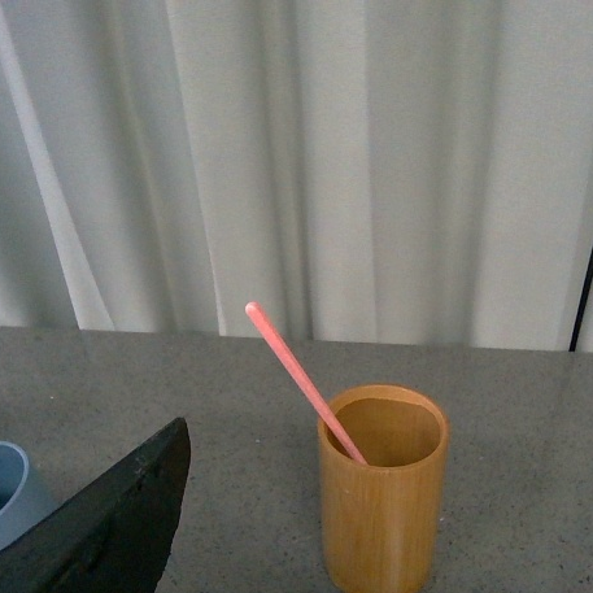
how far is the hand from the orange-brown holder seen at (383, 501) at the finger tips -> about 217 millimetres
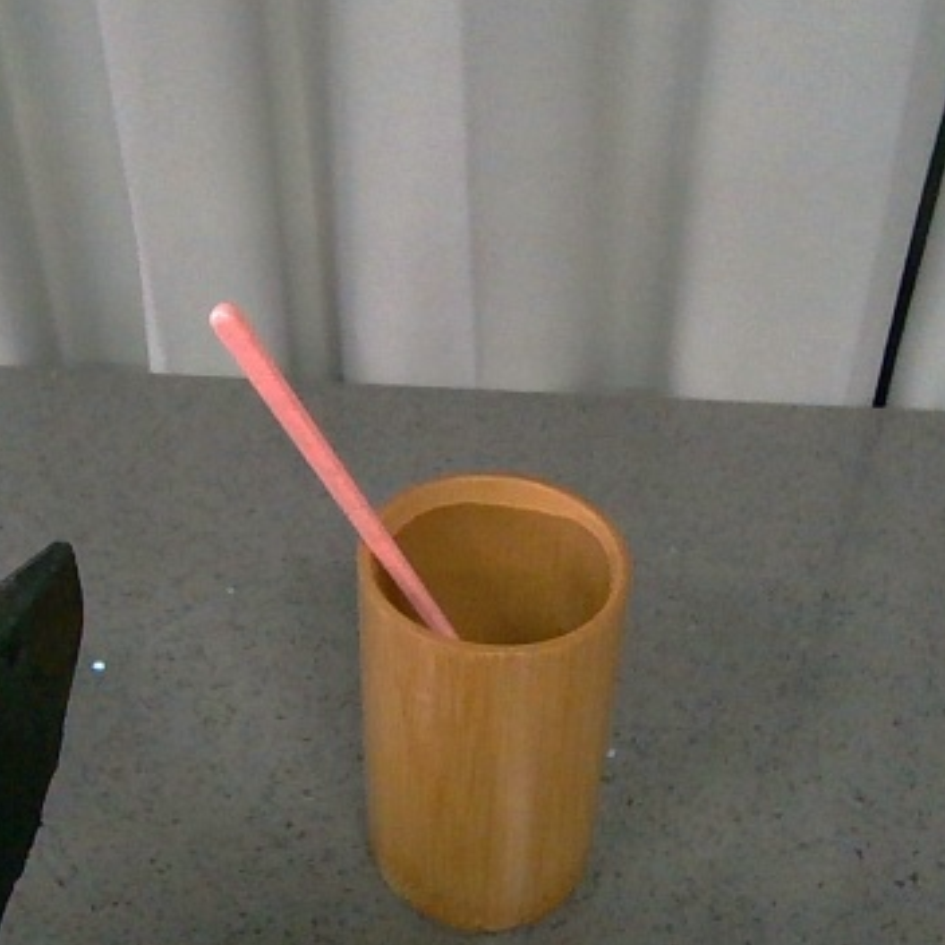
how far is the hand from the holder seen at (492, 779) at the finger tips -> about 241 millimetres
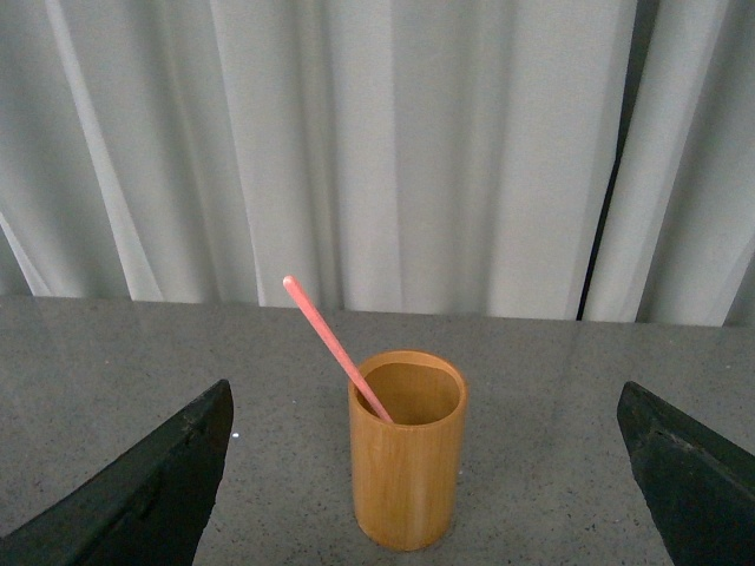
how far is the hand from the chopstick at the finger tips -> about 211 millimetres
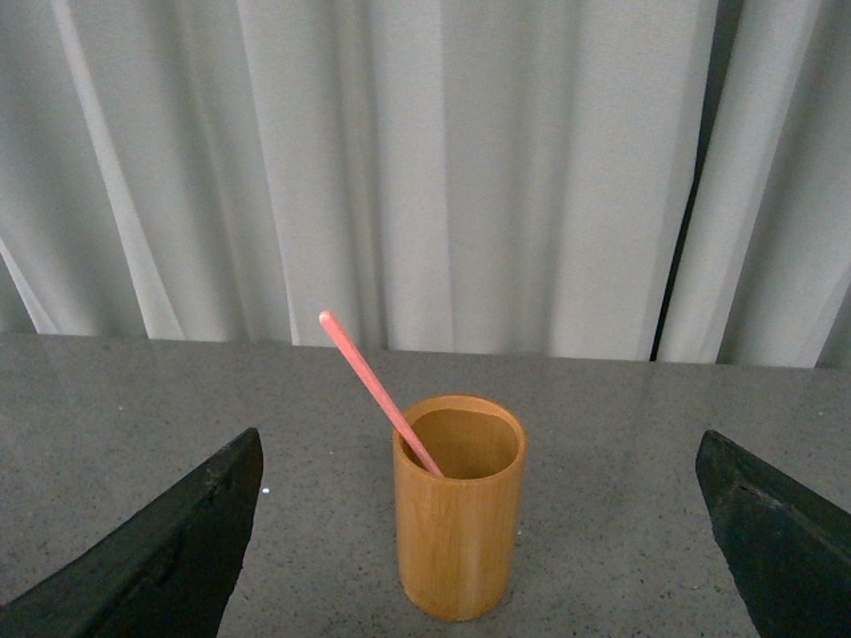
how far is the hand from the chopstick at the finger tips -> about 211 millimetres
